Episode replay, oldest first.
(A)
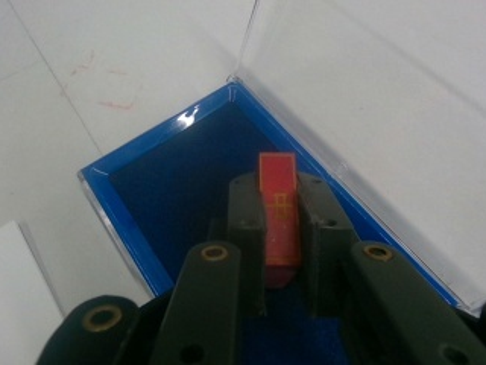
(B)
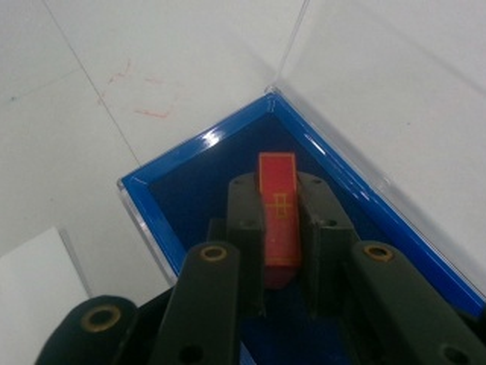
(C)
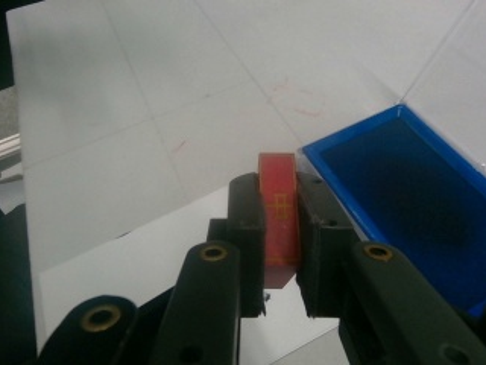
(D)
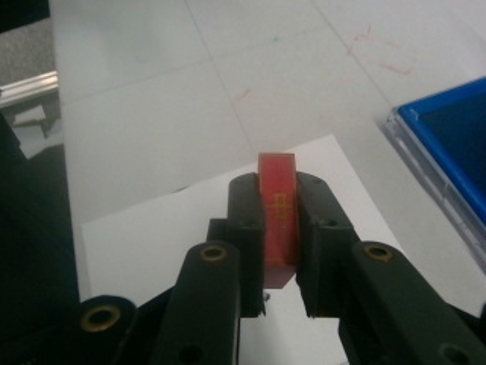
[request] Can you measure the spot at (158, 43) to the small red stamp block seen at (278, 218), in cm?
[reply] 20 centimetres
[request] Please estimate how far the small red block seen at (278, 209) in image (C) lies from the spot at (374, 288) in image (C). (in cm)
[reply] 4 centimetres
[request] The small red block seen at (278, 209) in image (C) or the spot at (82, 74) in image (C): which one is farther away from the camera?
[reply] the spot at (82, 74) in image (C)
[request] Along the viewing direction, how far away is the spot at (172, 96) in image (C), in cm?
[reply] 28 centimetres
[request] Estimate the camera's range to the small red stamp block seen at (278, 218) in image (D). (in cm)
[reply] 9 centimetres
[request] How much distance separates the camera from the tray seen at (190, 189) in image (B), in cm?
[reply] 14 centimetres
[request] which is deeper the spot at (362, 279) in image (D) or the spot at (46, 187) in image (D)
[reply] the spot at (46, 187) in image (D)
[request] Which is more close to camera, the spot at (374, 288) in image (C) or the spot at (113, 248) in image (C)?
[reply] the spot at (374, 288) in image (C)
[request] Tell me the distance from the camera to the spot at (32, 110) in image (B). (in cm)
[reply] 18 centimetres
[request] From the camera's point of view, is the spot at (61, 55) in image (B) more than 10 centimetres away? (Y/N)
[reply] Y
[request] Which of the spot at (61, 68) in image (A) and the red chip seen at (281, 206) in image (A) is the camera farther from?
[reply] the spot at (61, 68) in image (A)
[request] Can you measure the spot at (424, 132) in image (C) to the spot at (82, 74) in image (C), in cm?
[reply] 29 centimetres
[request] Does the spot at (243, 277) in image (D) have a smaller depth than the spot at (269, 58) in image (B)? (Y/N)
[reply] Y
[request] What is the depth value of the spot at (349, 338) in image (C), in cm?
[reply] 7 centimetres
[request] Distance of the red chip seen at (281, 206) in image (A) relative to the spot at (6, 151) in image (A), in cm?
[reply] 15 centimetres
